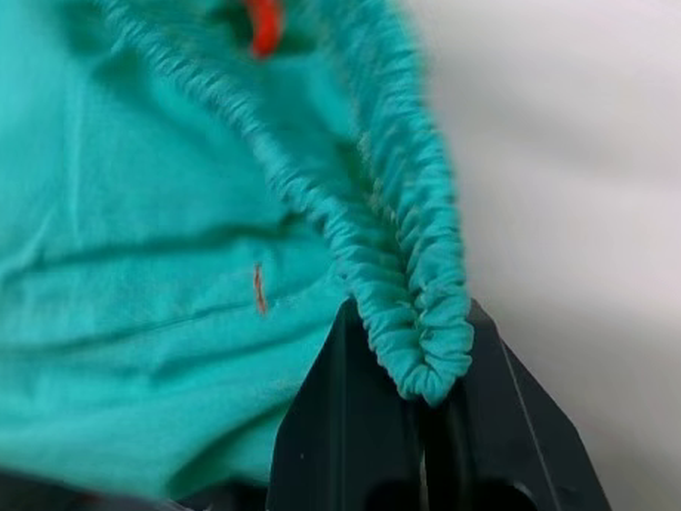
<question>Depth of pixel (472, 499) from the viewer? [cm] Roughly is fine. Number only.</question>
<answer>6</answer>
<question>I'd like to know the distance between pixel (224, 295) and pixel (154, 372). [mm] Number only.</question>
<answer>21</answer>
